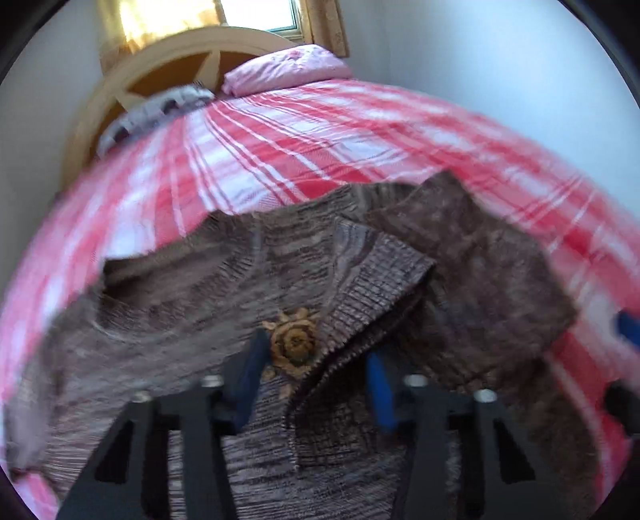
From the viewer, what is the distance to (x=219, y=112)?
653mm

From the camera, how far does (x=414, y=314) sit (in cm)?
11.1

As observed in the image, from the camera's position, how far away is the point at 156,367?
12.7 cm

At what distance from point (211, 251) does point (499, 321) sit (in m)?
0.21

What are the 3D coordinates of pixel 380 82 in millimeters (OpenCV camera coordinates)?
(540, -1507, 1459)

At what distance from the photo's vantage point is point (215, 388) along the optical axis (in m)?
0.07

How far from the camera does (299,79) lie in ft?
2.67

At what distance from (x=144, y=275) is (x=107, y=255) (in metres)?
0.11

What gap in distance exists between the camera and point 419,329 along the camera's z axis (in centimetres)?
10.9

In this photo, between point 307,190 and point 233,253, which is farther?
point 307,190

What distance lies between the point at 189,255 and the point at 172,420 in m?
0.16

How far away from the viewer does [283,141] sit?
342 millimetres

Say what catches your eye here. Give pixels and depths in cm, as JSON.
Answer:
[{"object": "red plaid bed", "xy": [303, 132], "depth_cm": 35.9}, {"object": "sun motif", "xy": [294, 343], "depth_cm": 12.3}, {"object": "brown knit sweater", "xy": [208, 303], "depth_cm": 15.3}]

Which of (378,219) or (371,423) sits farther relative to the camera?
(378,219)

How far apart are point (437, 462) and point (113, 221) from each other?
443mm

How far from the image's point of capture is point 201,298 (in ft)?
0.52

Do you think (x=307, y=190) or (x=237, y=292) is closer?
(x=237, y=292)

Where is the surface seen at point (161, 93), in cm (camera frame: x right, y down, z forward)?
(-86.7, -102.6, 91.1)
